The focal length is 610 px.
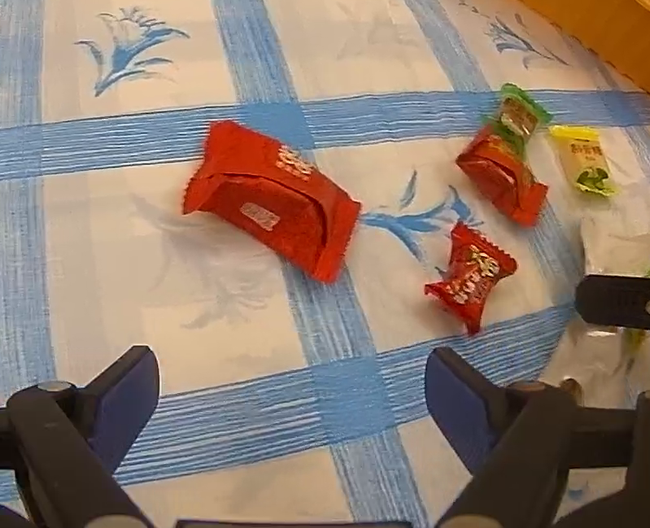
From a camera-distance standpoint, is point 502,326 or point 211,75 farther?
point 211,75

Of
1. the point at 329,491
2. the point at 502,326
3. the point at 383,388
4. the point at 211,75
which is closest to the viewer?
the point at 329,491

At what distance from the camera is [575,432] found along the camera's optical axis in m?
0.089

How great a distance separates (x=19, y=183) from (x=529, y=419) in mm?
202

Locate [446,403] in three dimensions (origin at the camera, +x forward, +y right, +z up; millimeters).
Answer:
(124, 26, -30)

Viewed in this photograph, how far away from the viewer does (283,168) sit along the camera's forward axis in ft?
0.707

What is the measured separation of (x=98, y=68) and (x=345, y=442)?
0.188 m

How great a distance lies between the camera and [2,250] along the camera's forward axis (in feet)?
0.656

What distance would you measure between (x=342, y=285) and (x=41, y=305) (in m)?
0.111

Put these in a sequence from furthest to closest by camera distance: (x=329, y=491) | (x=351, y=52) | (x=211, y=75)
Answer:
1. (x=351, y=52)
2. (x=211, y=75)
3. (x=329, y=491)

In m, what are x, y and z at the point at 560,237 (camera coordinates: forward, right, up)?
(0.270, 0.111, 0.011)

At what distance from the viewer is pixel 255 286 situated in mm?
221

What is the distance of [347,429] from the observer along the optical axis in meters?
0.205

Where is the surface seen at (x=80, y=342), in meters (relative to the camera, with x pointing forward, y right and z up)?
(0.194, -0.083, -0.028)

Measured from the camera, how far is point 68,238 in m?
0.210

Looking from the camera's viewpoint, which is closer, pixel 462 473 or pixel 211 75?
pixel 462 473

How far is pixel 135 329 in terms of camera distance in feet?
0.662

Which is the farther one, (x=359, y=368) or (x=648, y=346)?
(x=648, y=346)

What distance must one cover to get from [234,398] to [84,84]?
5.89 inches

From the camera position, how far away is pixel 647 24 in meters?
0.303

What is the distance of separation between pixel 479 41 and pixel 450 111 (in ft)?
0.228

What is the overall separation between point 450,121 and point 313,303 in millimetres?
122

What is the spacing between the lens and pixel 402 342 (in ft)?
0.741
